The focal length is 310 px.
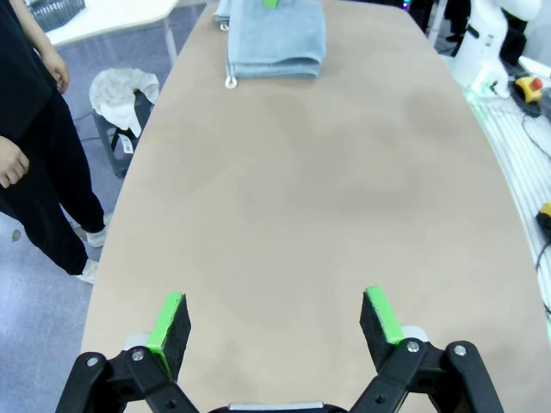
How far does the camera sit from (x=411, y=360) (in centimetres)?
8.3

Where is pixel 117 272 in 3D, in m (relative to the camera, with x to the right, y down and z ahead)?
(-0.194, 0.074, 0.349)

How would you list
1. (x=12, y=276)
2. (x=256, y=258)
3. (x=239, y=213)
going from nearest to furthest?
(x=256, y=258) → (x=239, y=213) → (x=12, y=276)

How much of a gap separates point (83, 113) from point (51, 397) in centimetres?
185.7

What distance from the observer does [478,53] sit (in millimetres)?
654

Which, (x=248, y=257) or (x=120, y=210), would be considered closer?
(x=248, y=257)

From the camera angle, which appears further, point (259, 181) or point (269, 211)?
point (259, 181)

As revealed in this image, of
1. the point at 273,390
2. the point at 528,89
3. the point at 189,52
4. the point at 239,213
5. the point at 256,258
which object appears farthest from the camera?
the point at 528,89

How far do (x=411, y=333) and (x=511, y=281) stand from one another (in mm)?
355

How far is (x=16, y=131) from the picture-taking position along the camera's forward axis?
54.8 cm

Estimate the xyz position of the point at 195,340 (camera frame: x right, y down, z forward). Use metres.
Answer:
(-0.084, 0.136, 0.307)

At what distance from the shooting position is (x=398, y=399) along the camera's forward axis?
2.74 inches

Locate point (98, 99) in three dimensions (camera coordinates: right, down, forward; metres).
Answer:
(-0.798, -0.515, 1.200)

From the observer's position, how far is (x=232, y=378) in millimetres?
287

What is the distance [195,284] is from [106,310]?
11.7 cm

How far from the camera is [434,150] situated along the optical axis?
0.444 metres

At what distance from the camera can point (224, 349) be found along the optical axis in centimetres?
30.2

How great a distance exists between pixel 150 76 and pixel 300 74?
1.074 meters

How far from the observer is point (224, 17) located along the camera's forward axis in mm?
659

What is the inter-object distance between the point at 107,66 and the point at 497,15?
2725 mm

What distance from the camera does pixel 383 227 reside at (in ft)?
1.230

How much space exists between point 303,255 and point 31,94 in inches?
28.61

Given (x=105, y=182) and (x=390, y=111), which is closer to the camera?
(x=390, y=111)
